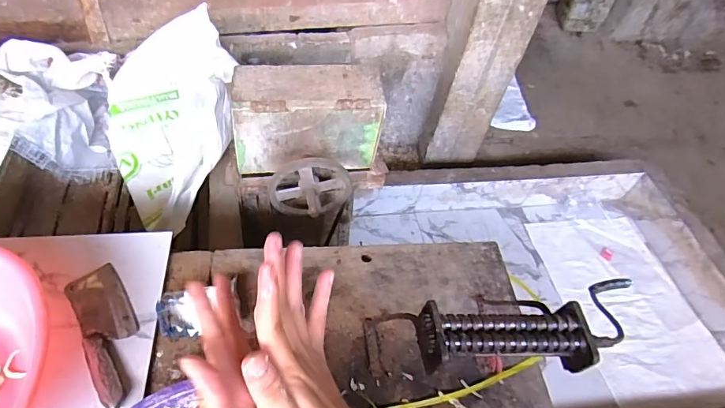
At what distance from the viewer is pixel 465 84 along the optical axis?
189.1 centimetres

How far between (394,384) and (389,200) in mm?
1238

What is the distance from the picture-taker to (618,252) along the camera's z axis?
1.993 m

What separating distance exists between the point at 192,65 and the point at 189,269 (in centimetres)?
97.2

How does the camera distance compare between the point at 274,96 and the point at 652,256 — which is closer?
the point at 274,96

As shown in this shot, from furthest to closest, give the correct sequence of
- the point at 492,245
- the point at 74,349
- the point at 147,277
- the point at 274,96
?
1. the point at 274,96
2. the point at 492,245
3. the point at 147,277
4. the point at 74,349

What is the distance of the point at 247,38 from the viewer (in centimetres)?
170.1

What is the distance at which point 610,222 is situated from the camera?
2.098m

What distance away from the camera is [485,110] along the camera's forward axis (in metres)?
2.011

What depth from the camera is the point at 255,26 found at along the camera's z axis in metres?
1.687

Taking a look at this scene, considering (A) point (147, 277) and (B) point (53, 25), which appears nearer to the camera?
(A) point (147, 277)

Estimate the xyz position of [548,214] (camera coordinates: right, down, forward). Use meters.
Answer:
(0.834, 0.047, 2.131)

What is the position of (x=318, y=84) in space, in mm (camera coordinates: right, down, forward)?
(-104, -273, 1031)

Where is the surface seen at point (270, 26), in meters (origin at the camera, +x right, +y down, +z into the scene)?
(-0.355, -0.682, 1.710)

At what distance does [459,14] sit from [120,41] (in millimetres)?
1287

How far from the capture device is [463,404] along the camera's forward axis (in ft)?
2.268

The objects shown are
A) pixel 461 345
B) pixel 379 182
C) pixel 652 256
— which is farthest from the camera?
pixel 652 256

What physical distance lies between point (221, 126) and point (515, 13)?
1156 millimetres

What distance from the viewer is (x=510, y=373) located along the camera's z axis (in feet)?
2.379

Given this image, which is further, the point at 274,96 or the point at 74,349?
the point at 274,96

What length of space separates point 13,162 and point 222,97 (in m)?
0.709

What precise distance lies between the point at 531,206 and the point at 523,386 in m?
1.503

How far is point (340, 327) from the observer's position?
0.741 meters
